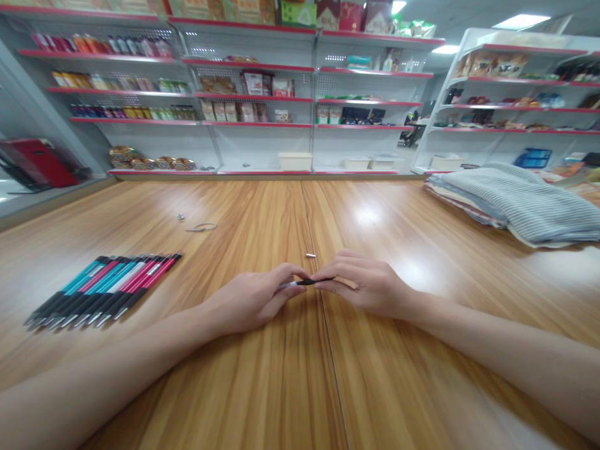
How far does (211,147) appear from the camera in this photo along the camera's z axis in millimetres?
2647

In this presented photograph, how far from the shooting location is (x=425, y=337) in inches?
8.47

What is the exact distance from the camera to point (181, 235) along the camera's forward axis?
1.360 ft

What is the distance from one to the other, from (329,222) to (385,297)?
10.86 inches

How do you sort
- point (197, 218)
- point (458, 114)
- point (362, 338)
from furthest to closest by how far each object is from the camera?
point (458, 114) > point (197, 218) > point (362, 338)

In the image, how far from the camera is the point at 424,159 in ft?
9.478

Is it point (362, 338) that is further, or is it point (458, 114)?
point (458, 114)

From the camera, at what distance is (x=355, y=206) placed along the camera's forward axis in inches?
20.87

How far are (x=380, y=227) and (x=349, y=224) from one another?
0.223 feet

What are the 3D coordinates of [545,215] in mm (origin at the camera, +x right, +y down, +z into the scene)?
(490, -26, 356)

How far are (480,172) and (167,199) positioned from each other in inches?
33.94

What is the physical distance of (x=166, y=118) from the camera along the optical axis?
2226 millimetres

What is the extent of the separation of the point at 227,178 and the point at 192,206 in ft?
0.897

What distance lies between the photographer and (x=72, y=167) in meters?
2.731

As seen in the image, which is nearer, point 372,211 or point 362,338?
point 362,338

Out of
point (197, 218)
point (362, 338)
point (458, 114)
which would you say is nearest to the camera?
point (362, 338)

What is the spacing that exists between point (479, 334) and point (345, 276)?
14.7cm

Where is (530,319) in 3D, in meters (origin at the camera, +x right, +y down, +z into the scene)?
(0.295, 0.161, 0.228)

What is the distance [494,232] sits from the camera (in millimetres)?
407

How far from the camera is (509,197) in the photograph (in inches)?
15.62

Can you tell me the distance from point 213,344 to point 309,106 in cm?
270.7

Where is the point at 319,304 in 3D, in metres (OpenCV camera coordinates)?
(0.027, 0.141, 0.261)

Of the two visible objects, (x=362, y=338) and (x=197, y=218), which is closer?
(x=362, y=338)
